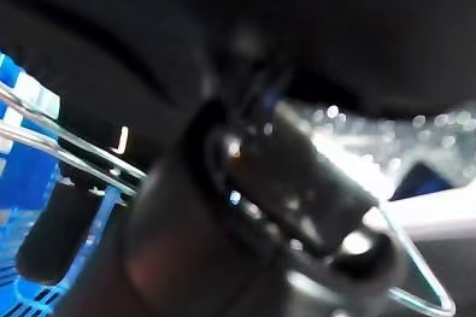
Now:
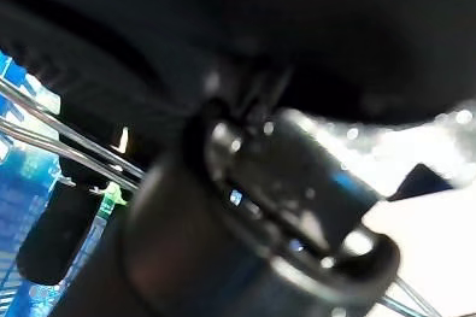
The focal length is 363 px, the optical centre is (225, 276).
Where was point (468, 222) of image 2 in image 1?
out of view
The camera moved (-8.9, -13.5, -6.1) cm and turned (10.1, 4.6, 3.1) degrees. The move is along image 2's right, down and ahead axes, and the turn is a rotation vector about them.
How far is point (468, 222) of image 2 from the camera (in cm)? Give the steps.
Match in image 1: out of view, so can't triangulate
Estimated depth ≈ 93.3 cm
